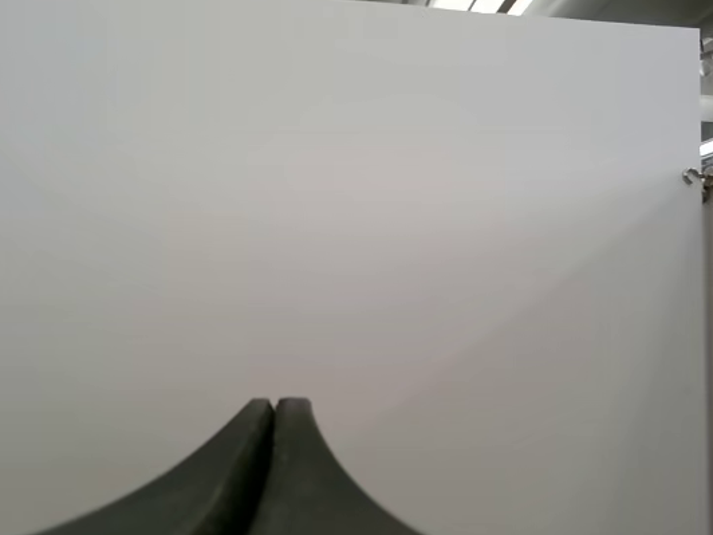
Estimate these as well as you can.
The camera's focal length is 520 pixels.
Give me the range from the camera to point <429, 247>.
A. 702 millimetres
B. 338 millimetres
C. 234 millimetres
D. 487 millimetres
D.
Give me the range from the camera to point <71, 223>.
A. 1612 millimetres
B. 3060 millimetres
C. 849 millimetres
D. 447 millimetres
D.
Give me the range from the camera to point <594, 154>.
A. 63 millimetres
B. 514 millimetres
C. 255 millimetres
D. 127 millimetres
B.
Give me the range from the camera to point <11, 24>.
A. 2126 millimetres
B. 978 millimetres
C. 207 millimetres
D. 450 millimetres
D.
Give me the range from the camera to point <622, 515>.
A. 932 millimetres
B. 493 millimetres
B.
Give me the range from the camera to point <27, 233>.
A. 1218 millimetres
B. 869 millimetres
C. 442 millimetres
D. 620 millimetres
C.
